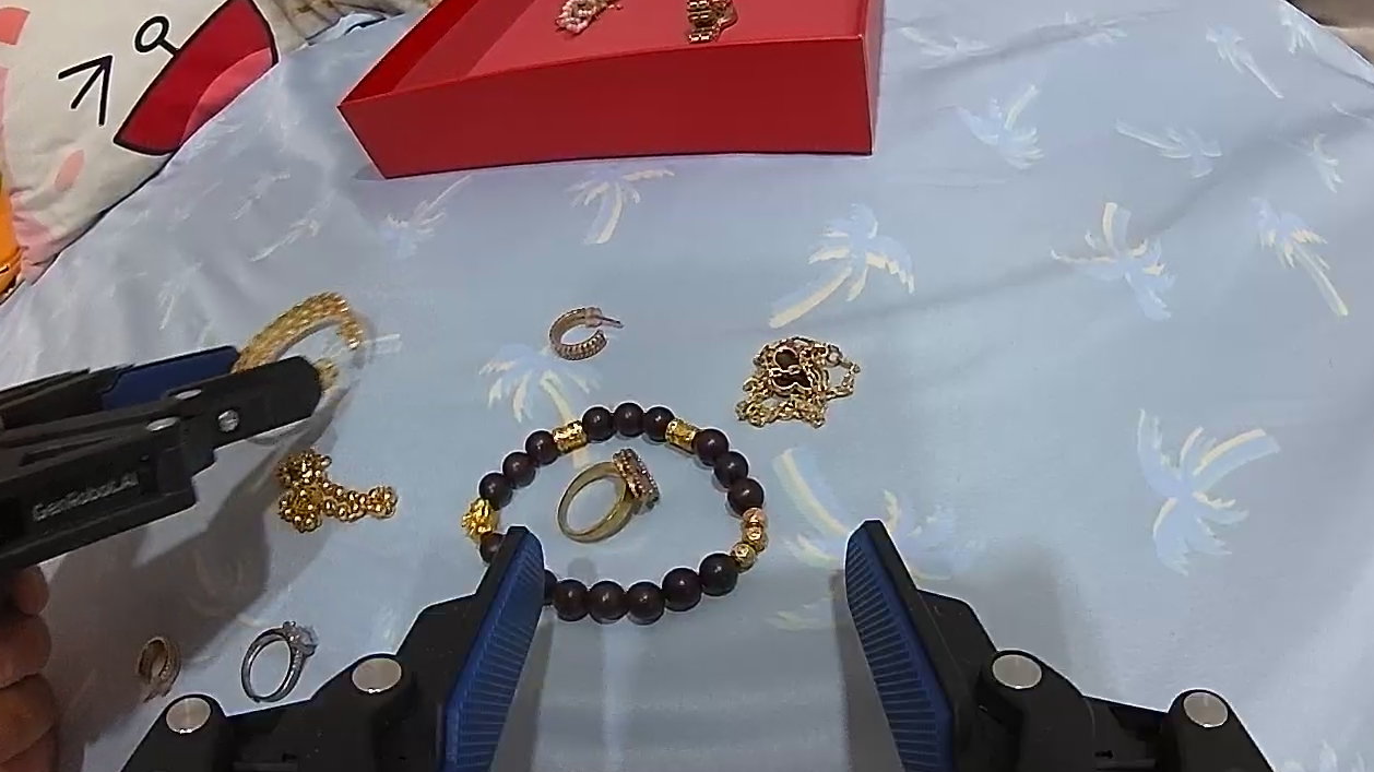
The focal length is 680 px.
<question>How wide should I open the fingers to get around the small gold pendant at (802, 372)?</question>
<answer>~2.3 centimetres</answer>
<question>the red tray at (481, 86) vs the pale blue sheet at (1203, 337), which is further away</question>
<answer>the red tray</answer>
